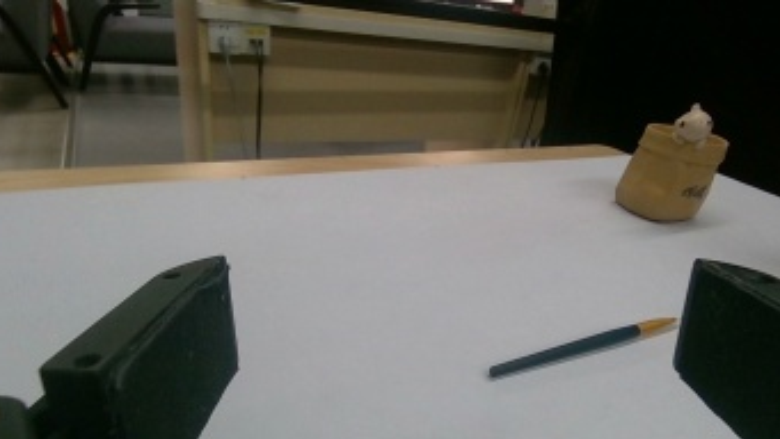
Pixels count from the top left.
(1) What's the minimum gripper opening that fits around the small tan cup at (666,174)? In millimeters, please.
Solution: 72
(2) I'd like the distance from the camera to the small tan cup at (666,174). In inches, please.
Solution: 17.7
